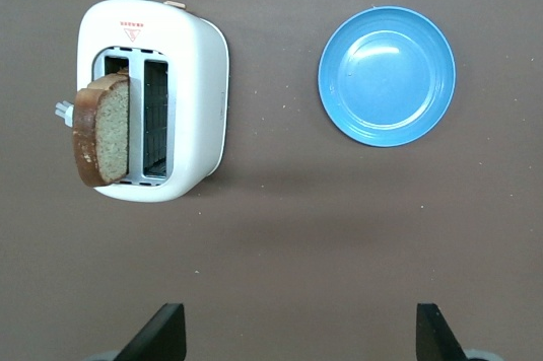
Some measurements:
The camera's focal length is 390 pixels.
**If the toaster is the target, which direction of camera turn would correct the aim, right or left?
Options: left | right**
left

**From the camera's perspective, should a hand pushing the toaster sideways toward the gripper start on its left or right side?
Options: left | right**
left

